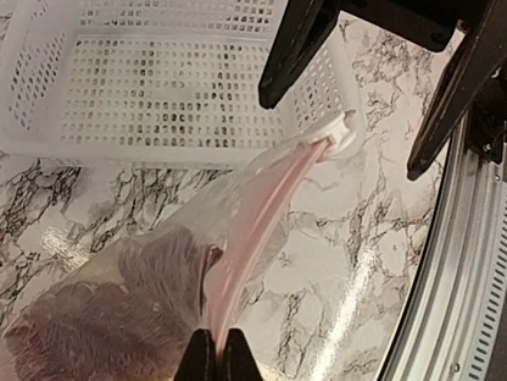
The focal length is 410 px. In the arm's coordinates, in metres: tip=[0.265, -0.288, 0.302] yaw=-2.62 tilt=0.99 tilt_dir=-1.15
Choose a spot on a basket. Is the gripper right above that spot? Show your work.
Basket: pixel (132, 59)
Going straight down, the gripper lands at: (174, 355)
Gap right in the picture ≈ -0.065 m
Gap up in the picture ≈ 0.339 m
Picture right, in the arm's axes = (cos(yaw), sin(yaw)) = (cos(-2.62), sin(-2.62)) = (-0.867, -0.498)
Picture up, in the arm's axes = (-sin(yaw), cos(yaw)) = (0.498, -0.867)
Move = gap right * picture right + gap up * picture up = -0.065 * (-0.867, -0.498) + 0.339 * (0.498, -0.867) = (0.225, -0.262) m
New position = tip + move = (0.265, -0.288) + (0.225, -0.262) = (0.490, -0.550) m
Distance to move = sqrt(0.225^2 + (-0.262)^2) = 0.345 m
Lined up (within 0.02 m)? 0.345 >= 0.02, so no
